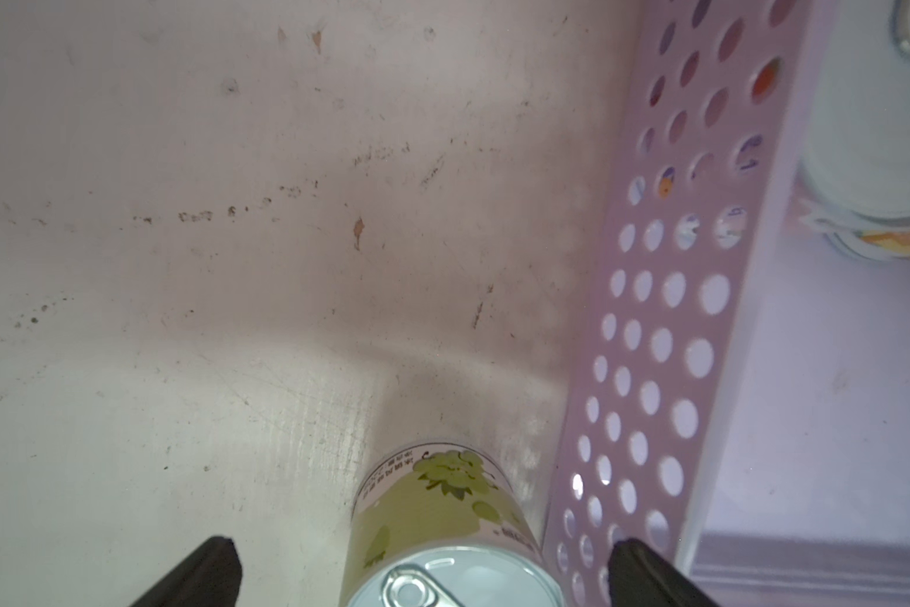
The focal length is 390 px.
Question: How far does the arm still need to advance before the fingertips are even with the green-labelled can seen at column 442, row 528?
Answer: Estimated 1.8 cm.

